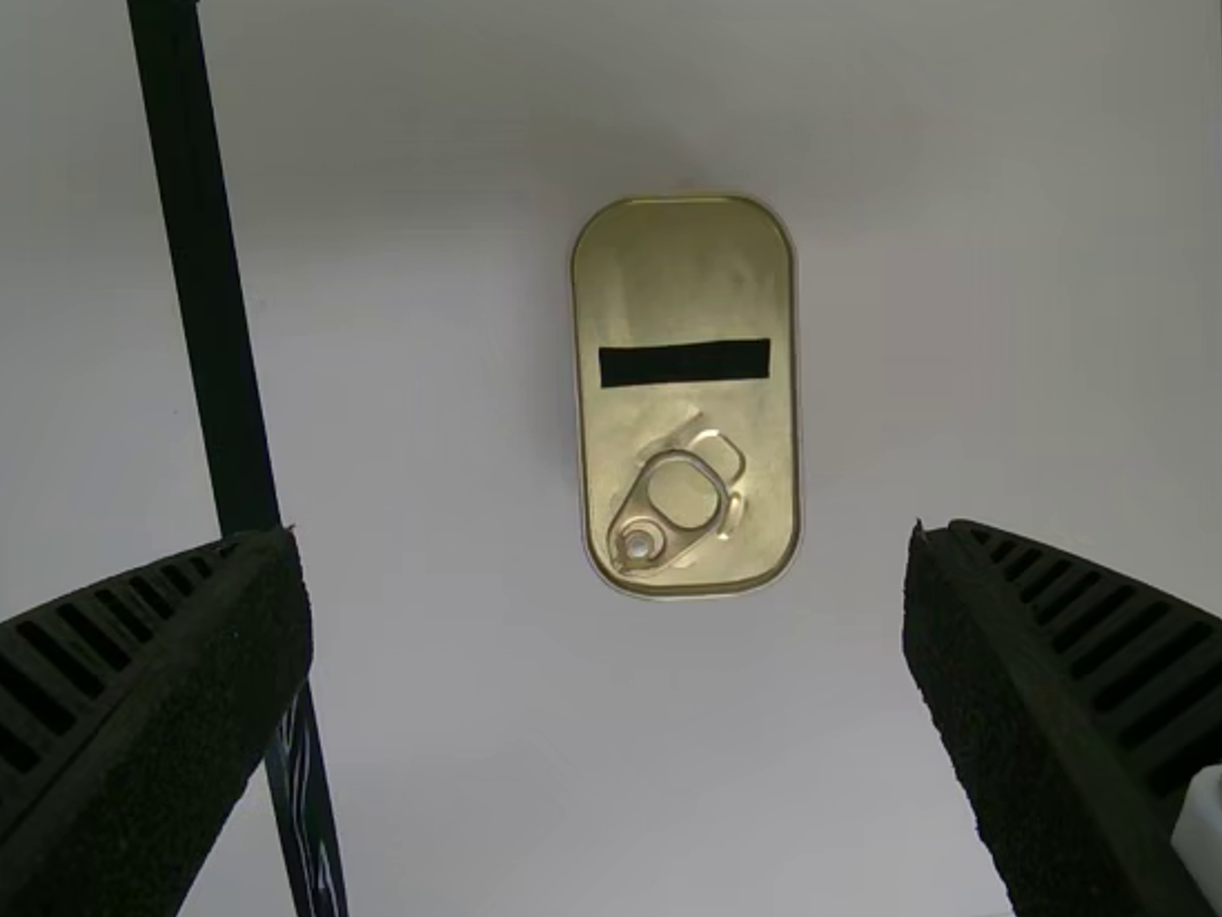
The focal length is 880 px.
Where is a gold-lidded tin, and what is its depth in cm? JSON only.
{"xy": [684, 279], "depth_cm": 21.7}
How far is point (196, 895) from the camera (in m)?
0.275
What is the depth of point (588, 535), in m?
0.225
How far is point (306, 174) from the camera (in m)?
0.252
